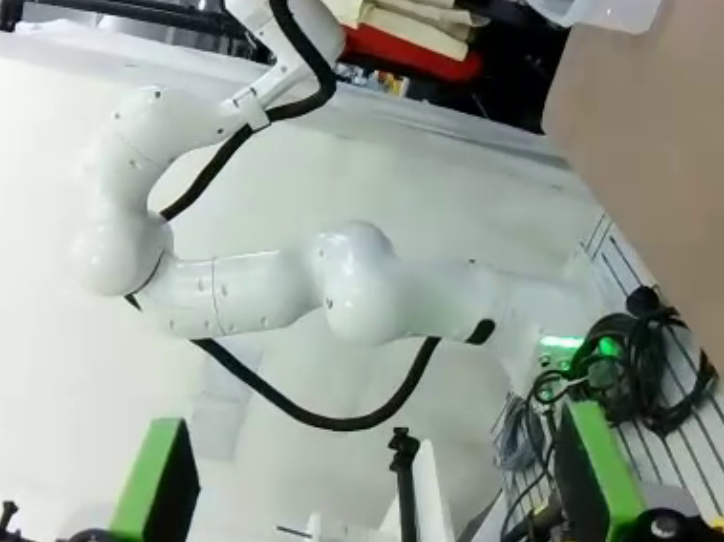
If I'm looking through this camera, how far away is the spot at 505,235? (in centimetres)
207.9 cm, roughly.

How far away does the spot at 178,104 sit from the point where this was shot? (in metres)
I'd estimate 0.855 m.

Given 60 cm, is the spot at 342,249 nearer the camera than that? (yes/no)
No

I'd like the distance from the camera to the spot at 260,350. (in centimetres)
I'd estimate 227.3 cm.

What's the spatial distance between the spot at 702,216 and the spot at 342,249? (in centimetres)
Somewhere around 48.3 cm.

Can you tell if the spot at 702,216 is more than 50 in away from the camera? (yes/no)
No

